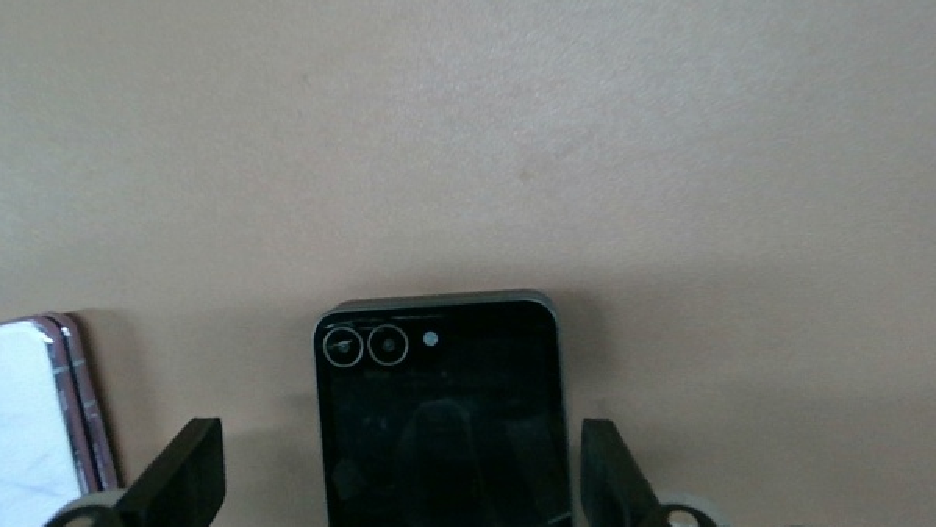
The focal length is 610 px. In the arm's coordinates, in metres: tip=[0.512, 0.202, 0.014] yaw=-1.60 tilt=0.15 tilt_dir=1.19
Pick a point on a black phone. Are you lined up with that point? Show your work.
Black phone: pixel (439, 440)
Where the gripper would land: (408, 422)
Offset right in the image ≈ 0.008 m
Offset up in the image ≈ -0.006 m
Image right, in the arm's axes = (cos(yaw), sin(yaw)) = (cos(-1.60), sin(-1.60)) = (-0.029, -1.000)
Image up, in the arm's axes = (-sin(yaw), cos(yaw)) = (1.000, -0.029)
Move = offset right · image right + offset up · image up = 0.008 · (-0.029, -1.000) + (-0.006) · (1.000, -0.029) = (-0.006, -0.008) m
Target = tip + move = (0.512, 0.202) + (-0.006, -0.008) = (0.506, 0.194) m
Distance to move = √((-0.006)² + (-0.008)²) = 0.010 m
Lined up (within 0.02 m)? 0.010 < 0.02, so yes
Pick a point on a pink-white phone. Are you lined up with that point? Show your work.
Pink-white phone: pixel (7, 424)
Where the gripper would land: (408, 422)
Offset right in the image ≈ -0.127 m
Offset up in the image ≈ -0.005 m
Image right, in the arm's axes = (cos(yaw), sin(yaw)) = (cos(-1.60), sin(-1.60)) = (-0.029, -1.000)
Image up, in the arm's axes = (-sin(yaw), cos(yaw)) = (1.000, -0.029)
Move = offset right · image right + offset up · image up = -0.127 · (-0.029, -1.000) + (-0.005) · (1.000, -0.029) = (-0.001, 0.127) m
Target = tip + move = (0.512, 0.202) + (-0.001, 0.127) = (0.511, 0.329) m
Distance to move = √((-0.001)² + 0.127²) = 0.127 m
Lined up (within 0.02 m)? 0.127 ≥ 0.02, so no
